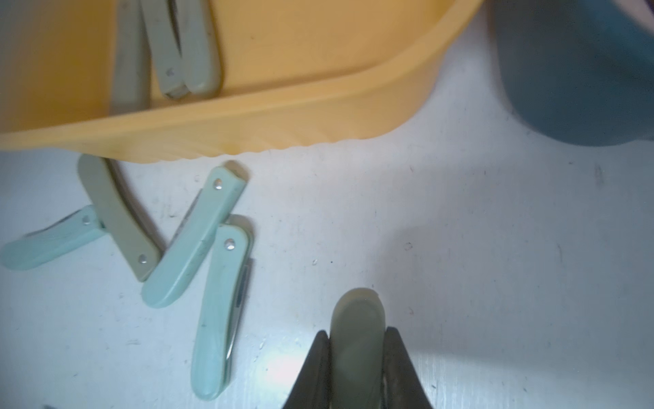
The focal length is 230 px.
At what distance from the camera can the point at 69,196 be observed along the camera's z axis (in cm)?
17.4

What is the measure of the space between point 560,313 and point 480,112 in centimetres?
10.1

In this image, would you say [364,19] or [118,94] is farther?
[118,94]

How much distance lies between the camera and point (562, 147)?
115mm

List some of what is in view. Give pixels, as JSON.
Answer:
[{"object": "grey-green knife", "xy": [357, 315]}]

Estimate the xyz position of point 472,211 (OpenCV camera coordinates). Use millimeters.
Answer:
(73, 1, 120)

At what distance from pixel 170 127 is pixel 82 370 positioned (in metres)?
0.18

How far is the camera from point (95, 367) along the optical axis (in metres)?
0.16

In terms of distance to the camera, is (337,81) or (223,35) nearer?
(337,81)

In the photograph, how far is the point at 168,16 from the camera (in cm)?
15.3

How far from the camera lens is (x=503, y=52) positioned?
4.69 inches

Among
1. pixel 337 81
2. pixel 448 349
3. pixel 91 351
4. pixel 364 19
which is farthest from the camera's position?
pixel 91 351

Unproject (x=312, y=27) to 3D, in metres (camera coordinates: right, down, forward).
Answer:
(-0.013, -0.106, 0.143)

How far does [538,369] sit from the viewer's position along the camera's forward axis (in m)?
0.11

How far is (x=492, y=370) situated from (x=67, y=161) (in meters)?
0.31

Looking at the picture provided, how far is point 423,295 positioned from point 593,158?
0.339 ft

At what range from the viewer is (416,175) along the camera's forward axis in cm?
12.7

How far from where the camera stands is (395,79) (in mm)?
73
